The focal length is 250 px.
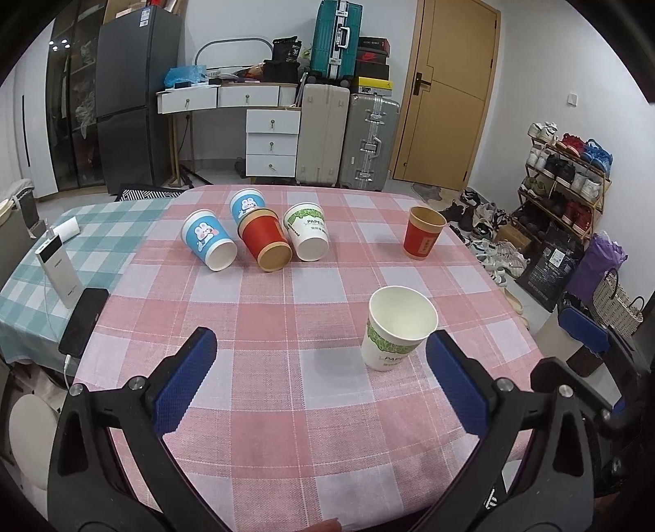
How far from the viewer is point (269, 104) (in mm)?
1395

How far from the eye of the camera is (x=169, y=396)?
6.8cm

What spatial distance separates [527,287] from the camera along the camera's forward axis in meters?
1.16

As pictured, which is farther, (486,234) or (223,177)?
(223,177)

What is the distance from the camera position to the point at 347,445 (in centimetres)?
20.1

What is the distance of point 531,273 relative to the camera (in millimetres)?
1148

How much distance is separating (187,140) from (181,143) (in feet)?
0.18

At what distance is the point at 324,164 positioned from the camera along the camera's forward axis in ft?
5.57

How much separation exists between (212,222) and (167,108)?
1.54m

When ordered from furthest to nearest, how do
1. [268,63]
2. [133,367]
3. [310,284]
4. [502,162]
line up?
[502,162], [268,63], [310,284], [133,367]

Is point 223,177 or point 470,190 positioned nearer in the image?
point 223,177

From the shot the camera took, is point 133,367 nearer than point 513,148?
Yes

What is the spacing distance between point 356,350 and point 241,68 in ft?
6.88

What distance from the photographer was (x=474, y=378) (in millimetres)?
72

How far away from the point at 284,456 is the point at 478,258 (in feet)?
4.36

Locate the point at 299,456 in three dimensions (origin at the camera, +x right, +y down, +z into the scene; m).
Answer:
(-0.020, 0.192, 0.187)

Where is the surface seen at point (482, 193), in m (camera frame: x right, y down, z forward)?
(1.750, -0.698, 2.267)

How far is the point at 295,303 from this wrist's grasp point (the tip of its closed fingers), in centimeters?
22.4

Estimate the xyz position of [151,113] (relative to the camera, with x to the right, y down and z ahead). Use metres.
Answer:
(-1.200, -1.022, 1.258)

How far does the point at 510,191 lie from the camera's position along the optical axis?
1.85 metres

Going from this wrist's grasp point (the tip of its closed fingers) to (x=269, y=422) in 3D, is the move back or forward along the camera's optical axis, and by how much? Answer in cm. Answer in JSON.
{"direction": "forward", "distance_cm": 8.2}

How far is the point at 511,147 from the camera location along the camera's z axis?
1750 mm

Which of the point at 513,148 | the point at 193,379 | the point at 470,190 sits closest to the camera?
the point at 193,379

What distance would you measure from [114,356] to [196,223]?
0.787 feet

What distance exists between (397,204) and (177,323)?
614 millimetres

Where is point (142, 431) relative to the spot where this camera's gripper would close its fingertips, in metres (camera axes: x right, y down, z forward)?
(-0.051, 0.016, -0.085)

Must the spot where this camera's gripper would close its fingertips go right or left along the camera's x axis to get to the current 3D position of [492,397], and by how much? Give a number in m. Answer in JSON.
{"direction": "right", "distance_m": 0.058}
